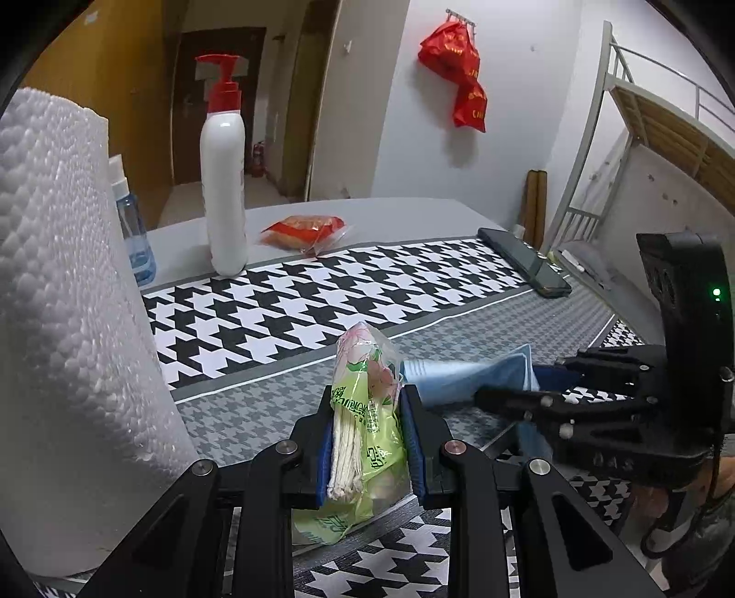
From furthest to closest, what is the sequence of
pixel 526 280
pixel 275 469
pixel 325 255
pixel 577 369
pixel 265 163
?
pixel 265 163 → pixel 526 280 → pixel 325 255 → pixel 577 369 → pixel 275 469

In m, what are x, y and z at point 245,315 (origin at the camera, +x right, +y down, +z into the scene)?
(-0.096, -0.004, 0.205)

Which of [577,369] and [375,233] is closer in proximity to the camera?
[577,369]

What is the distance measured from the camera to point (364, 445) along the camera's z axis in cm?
8.8

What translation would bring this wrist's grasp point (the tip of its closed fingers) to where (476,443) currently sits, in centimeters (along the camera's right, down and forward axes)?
(6.6, 4.1, 2.4)

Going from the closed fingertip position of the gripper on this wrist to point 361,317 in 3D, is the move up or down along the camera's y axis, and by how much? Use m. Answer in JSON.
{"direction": "up", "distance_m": 0.037}

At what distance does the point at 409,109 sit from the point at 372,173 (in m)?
0.372

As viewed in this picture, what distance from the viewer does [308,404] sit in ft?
0.524

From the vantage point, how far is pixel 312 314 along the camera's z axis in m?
0.218

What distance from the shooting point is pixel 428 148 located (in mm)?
1228

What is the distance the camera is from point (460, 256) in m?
0.341

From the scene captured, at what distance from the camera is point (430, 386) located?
15.6cm

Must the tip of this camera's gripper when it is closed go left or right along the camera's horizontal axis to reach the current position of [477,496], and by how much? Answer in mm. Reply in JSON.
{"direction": "right", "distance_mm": 27}

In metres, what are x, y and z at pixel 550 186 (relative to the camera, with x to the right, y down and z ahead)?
(1.496, -1.105, 1.808)

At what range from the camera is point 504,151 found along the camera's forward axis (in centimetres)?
146.5

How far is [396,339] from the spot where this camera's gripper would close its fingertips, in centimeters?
8.7

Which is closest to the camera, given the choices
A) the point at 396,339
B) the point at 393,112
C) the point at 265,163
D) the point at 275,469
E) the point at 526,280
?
the point at 275,469

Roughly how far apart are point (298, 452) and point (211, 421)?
0.317 ft

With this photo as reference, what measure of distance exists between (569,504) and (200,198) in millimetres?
3169

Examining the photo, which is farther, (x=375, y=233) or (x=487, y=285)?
(x=375, y=233)

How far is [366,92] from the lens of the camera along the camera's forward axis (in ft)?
3.502

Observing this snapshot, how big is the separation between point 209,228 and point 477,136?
164.9 cm

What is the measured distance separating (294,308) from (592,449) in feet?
0.704

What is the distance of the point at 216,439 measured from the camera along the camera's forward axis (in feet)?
0.427

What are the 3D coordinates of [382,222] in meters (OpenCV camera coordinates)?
(0.018, -0.136, 0.377)

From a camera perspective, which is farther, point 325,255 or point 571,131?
point 571,131

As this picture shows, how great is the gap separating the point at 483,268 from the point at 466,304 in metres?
0.094
